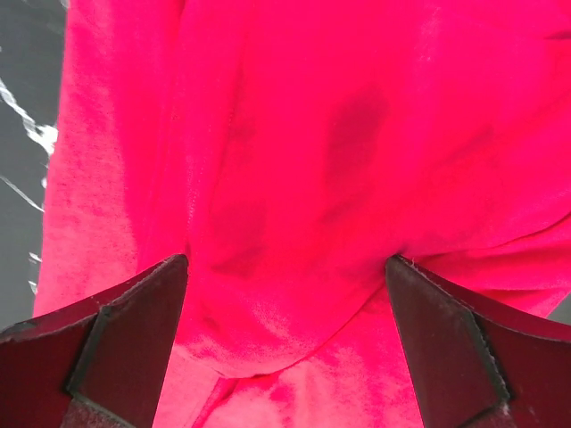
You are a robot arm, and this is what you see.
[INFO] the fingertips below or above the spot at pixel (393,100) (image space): below
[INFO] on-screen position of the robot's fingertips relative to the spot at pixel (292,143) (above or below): below
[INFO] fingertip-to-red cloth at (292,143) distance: 5.1 centimeters
